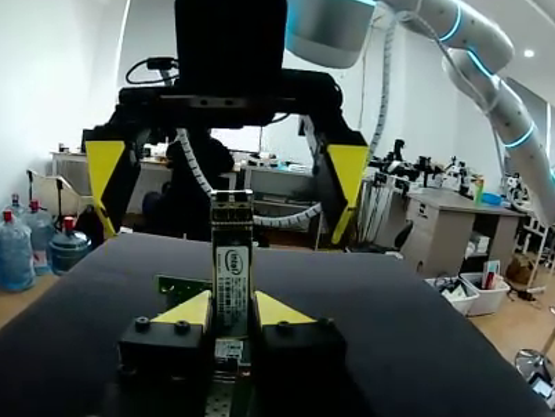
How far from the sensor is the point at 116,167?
103 mm

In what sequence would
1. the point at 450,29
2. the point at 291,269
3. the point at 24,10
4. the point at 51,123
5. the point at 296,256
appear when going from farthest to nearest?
the point at 51,123 → the point at 24,10 → the point at 296,256 → the point at 291,269 → the point at 450,29

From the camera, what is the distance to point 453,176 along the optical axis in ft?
8.63

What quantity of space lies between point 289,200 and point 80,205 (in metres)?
1.85

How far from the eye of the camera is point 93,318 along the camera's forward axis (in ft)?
1.00

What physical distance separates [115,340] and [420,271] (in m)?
1.98

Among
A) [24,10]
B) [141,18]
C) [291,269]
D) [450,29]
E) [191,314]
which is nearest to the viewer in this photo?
[191,314]

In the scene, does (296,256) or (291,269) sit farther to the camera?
(296,256)

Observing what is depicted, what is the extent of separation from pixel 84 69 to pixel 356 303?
3.31 m

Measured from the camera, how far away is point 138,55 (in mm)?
2565

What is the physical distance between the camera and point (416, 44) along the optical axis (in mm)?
2627

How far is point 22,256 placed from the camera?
118.6 centimetres

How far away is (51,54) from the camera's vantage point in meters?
1.75

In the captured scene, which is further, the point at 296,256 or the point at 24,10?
the point at 24,10

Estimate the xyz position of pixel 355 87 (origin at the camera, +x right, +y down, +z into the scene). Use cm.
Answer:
(87.3, -126.2, 285.1)

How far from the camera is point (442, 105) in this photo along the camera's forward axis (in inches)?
110.41

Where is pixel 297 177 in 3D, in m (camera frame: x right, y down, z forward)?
(0.203, -0.309, 2.906)

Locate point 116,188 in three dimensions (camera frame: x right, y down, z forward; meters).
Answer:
(-0.064, -0.007, 0.103)

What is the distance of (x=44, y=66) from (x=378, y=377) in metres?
2.92

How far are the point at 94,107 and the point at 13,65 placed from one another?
1.35 meters

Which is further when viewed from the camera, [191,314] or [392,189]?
[392,189]

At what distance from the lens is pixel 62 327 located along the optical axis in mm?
266

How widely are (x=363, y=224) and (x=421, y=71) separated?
184.1 centimetres
